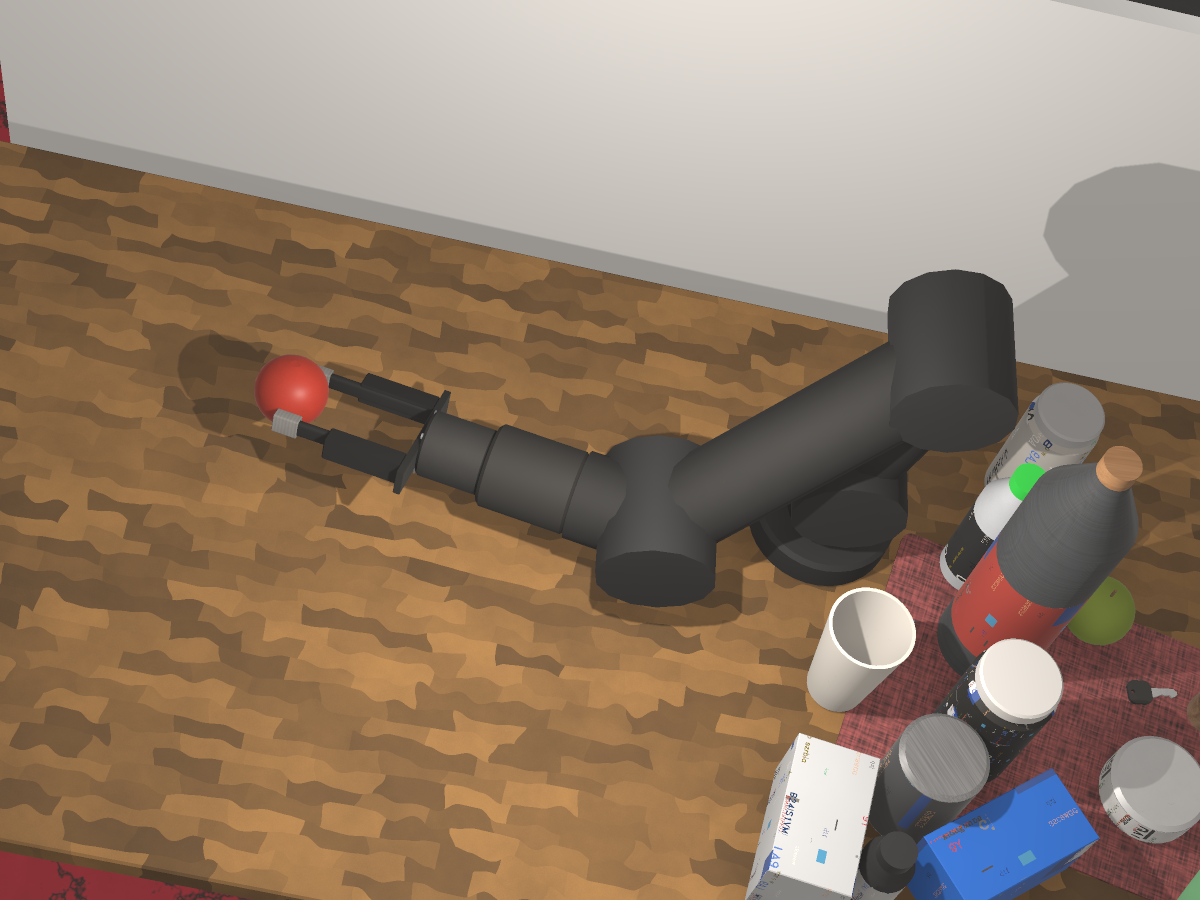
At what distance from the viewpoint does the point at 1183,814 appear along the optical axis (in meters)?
1.68

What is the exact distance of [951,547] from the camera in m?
1.77

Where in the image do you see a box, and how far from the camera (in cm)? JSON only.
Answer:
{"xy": [814, 823], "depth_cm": 157.3}

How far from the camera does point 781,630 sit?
1.74m

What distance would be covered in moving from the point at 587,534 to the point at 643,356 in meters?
0.28

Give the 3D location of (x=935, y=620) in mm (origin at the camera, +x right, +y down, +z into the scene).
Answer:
(292, 149, 1772)

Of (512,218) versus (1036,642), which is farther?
(512,218)

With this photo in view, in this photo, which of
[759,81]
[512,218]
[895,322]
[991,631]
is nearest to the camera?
[895,322]

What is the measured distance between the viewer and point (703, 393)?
1855 mm

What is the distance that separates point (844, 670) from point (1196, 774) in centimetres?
32.3

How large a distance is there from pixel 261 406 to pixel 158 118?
0.43 m

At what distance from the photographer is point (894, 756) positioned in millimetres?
1594

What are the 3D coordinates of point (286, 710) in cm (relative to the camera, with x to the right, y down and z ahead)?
(-25.2, 20.9, 163.2)

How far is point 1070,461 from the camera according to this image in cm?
175.0

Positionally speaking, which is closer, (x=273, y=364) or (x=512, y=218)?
(x=273, y=364)

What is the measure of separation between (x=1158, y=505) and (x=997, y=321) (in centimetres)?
41.7

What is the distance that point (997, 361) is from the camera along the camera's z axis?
152.9cm

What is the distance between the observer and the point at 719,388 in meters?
1.86
